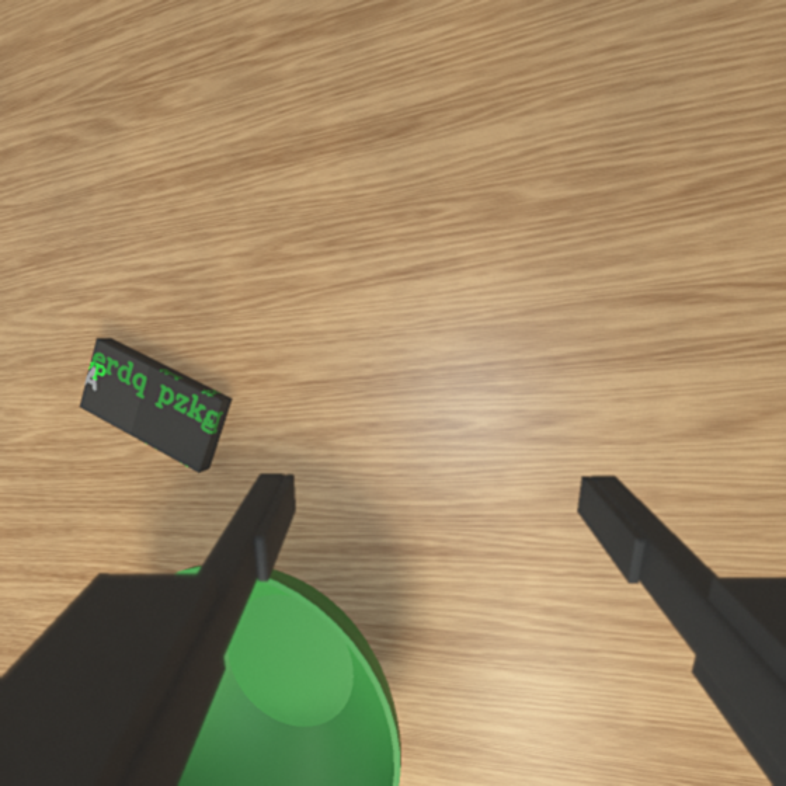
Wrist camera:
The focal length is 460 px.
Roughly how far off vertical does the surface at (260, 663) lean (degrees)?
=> 90 degrees
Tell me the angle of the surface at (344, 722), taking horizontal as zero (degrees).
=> 38 degrees
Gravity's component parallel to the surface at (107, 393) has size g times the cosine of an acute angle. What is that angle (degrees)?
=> 90 degrees
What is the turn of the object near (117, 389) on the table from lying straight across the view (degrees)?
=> 22 degrees
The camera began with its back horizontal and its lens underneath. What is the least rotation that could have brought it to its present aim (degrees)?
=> 17 degrees
